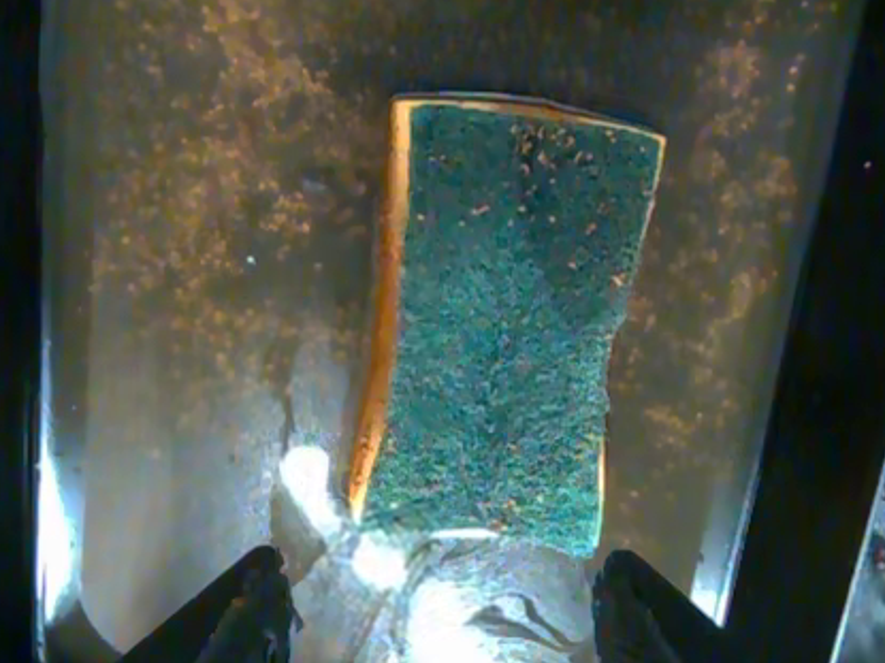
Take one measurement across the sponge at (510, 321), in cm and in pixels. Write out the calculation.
Physical size ≈ 4.7 cm
Edge pixels: (374, 303), (613, 335)
Size in pixels = √((613 - 374)² + (335 - 303)²) = 241 px
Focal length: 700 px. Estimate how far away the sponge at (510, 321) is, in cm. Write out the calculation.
Distance = focal length × physical size / size in pixels = 700 × 4.7 / 241 = 13.7 cm
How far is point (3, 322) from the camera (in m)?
0.15
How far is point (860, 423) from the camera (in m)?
0.14
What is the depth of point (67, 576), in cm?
17.4
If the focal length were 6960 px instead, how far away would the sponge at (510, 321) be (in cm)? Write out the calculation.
Distance = focal length × physical size / size in pixels = 6960 × 4.7 / 241 = 135.7 cm
